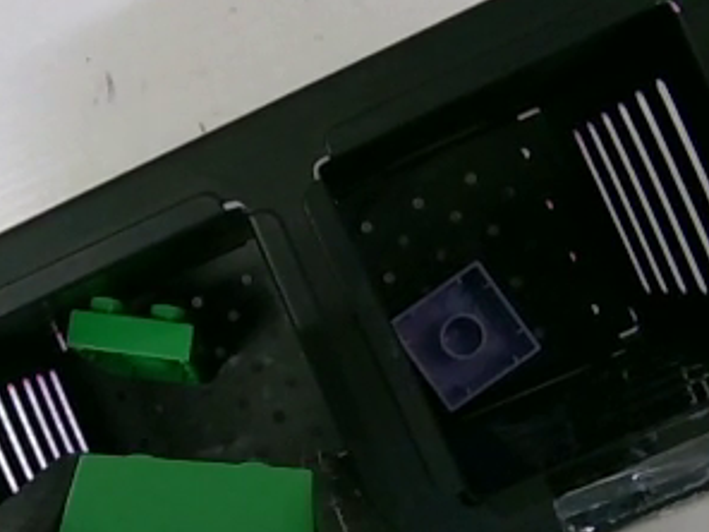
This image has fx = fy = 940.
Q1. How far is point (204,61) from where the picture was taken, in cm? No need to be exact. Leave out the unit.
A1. 32

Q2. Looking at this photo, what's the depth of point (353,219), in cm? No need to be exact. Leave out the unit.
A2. 30

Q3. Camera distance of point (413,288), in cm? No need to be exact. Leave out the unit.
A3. 30

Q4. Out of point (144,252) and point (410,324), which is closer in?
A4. point (144,252)

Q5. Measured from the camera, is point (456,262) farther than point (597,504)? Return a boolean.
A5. True

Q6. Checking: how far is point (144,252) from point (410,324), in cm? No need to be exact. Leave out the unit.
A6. 10

